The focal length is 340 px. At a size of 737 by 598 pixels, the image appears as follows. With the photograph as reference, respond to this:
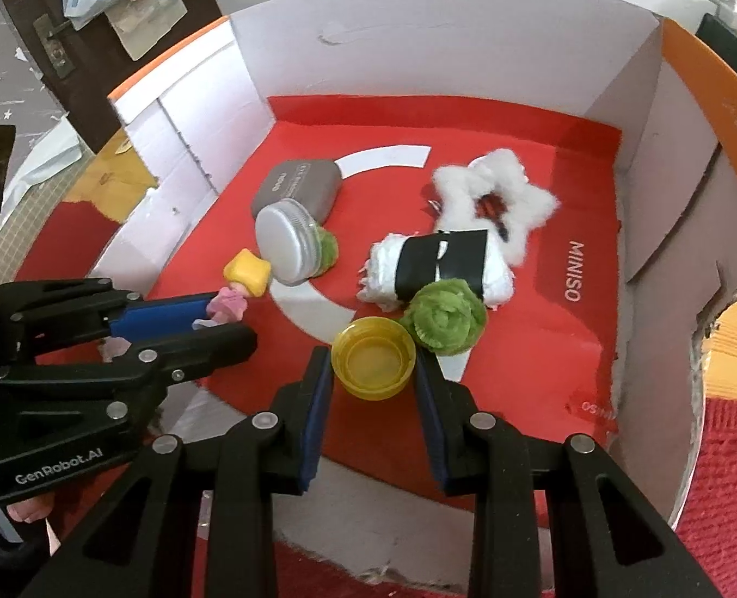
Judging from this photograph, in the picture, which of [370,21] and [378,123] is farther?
[378,123]

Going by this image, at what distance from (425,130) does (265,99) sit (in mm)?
133

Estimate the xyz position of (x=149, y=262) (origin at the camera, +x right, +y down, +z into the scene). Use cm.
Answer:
(-14.3, -2.1, 18.5)

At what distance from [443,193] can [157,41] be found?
136.3 cm

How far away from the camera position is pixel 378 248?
0.481 feet

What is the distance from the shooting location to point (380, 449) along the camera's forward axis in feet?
0.398

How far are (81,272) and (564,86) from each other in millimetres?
409

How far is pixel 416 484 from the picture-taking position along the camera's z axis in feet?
0.362

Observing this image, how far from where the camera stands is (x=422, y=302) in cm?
11.3

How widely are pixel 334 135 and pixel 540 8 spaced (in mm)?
164

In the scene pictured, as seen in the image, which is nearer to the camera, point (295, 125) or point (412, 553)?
point (412, 553)

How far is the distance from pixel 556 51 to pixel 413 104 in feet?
0.325

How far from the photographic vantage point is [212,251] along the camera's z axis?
0.194 meters

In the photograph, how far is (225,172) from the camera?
0.725ft

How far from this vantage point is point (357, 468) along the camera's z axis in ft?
0.390

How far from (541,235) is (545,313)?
0.043m

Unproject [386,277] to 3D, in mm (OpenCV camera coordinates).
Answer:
(8, -9, 139)

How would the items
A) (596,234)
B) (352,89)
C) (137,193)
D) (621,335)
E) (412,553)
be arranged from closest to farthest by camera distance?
1. (412,553)
2. (621,335)
3. (596,234)
4. (352,89)
5. (137,193)

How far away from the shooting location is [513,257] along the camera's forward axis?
13.8 centimetres

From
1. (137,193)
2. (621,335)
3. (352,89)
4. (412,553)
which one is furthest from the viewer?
(137,193)

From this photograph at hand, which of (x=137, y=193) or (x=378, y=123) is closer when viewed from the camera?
(x=378, y=123)

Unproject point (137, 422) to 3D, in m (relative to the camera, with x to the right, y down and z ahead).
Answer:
(-0.067, 0.037, 0.076)

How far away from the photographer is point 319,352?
113mm
